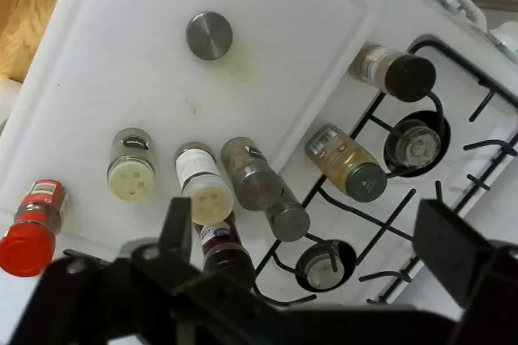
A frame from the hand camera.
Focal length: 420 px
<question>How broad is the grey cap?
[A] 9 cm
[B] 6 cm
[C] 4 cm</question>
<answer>[C] 4 cm</answer>
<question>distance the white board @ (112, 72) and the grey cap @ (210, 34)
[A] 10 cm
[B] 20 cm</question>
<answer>[A] 10 cm</answer>
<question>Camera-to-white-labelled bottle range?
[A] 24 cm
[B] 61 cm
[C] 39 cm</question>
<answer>[C] 39 cm</answer>
